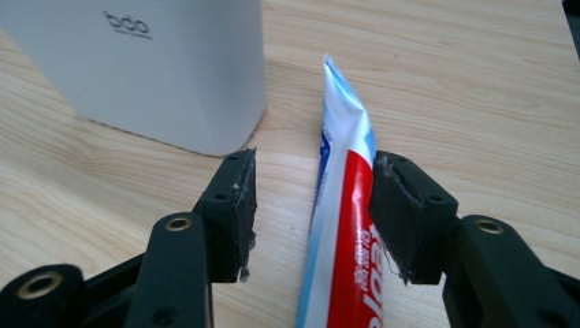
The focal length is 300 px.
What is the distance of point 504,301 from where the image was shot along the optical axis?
48mm

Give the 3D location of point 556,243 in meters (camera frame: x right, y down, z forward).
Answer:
(0.151, 0.046, 0.168)

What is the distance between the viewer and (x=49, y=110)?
230 mm

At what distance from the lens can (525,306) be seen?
0.05 meters

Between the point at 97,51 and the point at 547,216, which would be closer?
the point at 97,51

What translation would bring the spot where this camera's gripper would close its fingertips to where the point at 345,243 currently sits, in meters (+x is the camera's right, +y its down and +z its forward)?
(0.016, 0.029, 0.018)

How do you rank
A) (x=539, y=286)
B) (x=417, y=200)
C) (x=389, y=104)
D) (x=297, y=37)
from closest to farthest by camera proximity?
(x=539, y=286)
(x=417, y=200)
(x=389, y=104)
(x=297, y=37)

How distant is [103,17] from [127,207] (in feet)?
0.35

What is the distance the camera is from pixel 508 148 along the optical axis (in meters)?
0.21

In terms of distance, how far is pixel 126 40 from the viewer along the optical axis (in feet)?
0.44

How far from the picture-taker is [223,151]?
7.59 inches

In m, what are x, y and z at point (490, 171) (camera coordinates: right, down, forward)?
(0.134, 0.005, 0.197)

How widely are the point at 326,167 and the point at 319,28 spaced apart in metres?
0.18

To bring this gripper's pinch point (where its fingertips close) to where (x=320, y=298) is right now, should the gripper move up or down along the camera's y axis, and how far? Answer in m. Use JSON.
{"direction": "down", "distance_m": 0.050}

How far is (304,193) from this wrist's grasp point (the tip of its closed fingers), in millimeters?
75

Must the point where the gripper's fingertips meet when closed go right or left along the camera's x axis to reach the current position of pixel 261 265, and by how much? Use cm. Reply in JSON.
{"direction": "left", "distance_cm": 2.4}

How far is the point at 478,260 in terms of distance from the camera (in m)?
0.06

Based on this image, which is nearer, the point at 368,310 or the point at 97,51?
the point at 368,310

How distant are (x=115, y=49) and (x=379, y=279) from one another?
161mm

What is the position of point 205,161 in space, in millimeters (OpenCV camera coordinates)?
(-56, -1, 201)

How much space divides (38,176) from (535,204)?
318mm

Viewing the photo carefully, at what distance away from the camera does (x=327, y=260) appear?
0.13m

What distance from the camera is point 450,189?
0.19m

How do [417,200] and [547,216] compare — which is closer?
[417,200]

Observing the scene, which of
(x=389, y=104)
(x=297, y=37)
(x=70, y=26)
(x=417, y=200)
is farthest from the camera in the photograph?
(x=297, y=37)

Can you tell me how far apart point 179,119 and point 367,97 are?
0.14 m

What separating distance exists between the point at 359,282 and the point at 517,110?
20.7 centimetres
